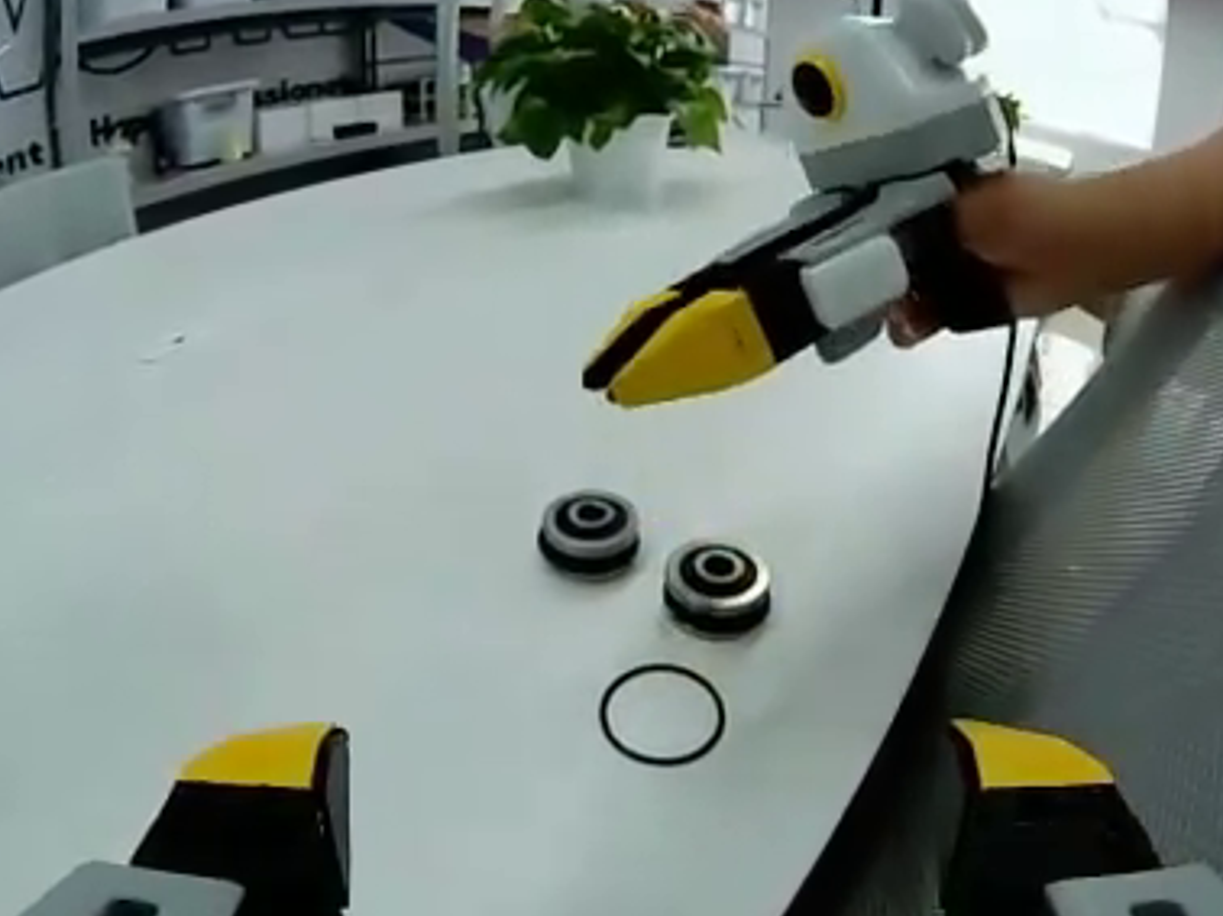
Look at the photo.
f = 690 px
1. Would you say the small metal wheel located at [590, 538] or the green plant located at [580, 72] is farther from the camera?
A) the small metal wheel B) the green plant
B) the green plant
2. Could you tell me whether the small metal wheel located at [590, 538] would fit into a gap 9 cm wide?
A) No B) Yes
B) Yes
